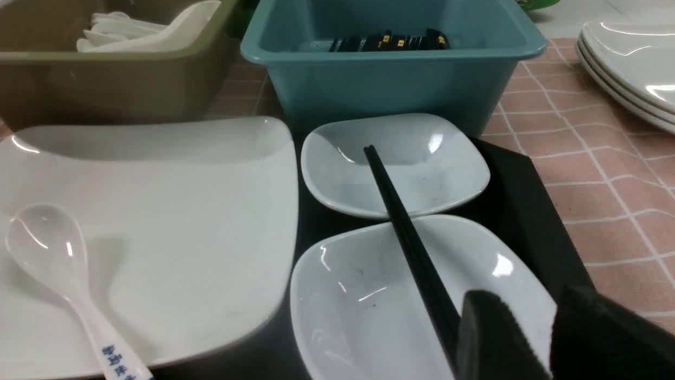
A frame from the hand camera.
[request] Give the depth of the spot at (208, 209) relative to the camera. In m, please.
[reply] The depth is 0.347 m.
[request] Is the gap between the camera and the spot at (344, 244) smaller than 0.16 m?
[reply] no
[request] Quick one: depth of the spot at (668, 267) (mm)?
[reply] It's roughly 341 mm from the lens.
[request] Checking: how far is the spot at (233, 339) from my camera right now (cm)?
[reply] It's 25.9 cm away.
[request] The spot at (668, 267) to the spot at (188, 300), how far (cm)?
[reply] Straight line: 32.3 cm.
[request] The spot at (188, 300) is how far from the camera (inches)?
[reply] About 11.2 in from the camera.
